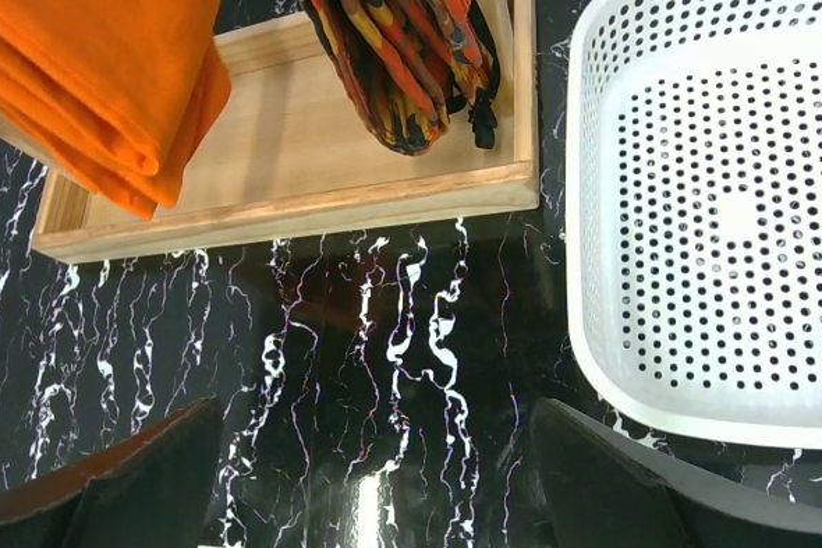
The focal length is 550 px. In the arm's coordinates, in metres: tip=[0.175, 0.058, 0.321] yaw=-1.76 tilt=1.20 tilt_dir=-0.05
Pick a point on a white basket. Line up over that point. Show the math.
White basket: at (693, 180)
Going straight down, the gripper lands at: (521, 477)
Gap right in the picture ≈ 0.157 m
Gap up in the picture ≈ 0.227 m
Picture right, in the arm's axes = (cos(yaw), sin(yaw)) = (cos(-1.76), sin(-1.76)) = (-0.188, -0.982)
Picture up, in the arm's axes = (-sin(yaw), cos(yaw)) = (0.982, -0.188)
Move = gap right · picture right + gap up · picture up = 0.157 · (-0.188, -0.982) + 0.227 · (0.982, -0.188) = (0.193, -0.197) m
Target = tip + move = (0.175, 0.058) + (0.193, -0.197) = (0.368, -0.139) m
Length of the move = √(0.193² + (-0.197)²) = 0.276 m
Lined up before the move (within 0.02 m)? 0.276 ≥ 0.02, so no
